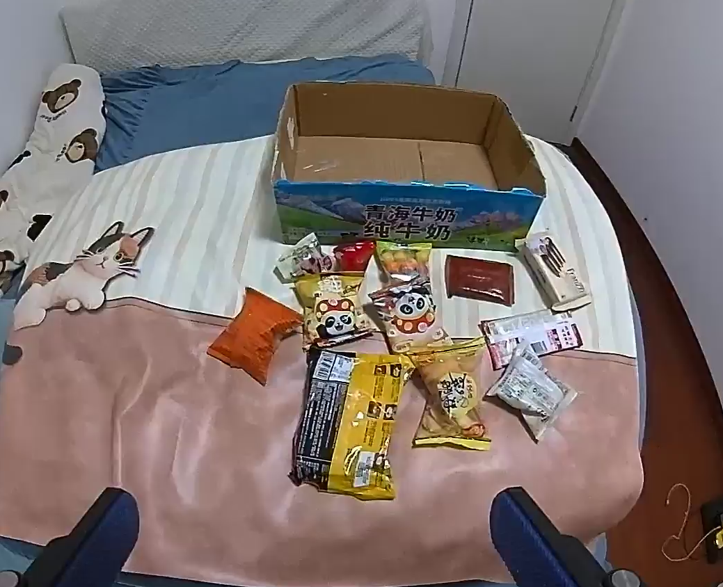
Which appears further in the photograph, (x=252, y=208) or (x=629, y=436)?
(x=252, y=208)

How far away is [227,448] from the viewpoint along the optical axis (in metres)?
0.379

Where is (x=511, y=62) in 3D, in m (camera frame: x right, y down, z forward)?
(0.774, -1.197, 1.851)

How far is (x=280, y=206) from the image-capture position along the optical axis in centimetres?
45.9

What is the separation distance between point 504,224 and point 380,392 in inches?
9.60

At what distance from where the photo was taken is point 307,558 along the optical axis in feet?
1.171

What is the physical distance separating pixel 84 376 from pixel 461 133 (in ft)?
1.994

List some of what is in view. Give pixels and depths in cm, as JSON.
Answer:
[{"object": "bear-print pillow", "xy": [33, 185], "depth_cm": 92.7}, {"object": "white stick box", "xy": [554, 272], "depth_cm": 48.1}, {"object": "empty cardboard box", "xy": [401, 161], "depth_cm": 58.4}, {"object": "orange bag", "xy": [255, 334], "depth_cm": 43.5}, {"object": "black-and-yellow pack", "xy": [353, 421], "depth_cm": 39.5}, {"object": "brown sachet", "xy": [478, 277], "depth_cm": 48.6}]

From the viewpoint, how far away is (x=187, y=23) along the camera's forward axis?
1.337 m

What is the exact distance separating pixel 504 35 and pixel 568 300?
73.09 inches

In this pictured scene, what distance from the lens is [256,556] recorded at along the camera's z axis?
1.142ft

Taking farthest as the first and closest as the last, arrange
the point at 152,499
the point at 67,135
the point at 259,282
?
the point at 67,135 → the point at 259,282 → the point at 152,499

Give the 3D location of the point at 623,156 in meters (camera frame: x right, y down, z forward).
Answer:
(1.369, -0.767, 1.846)

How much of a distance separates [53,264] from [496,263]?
1.863 ft

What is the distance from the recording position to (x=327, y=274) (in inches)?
18.71

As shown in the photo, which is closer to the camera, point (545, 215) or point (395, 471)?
point (395, 471)

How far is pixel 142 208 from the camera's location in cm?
51.5

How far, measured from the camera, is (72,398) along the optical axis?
15.27 inches
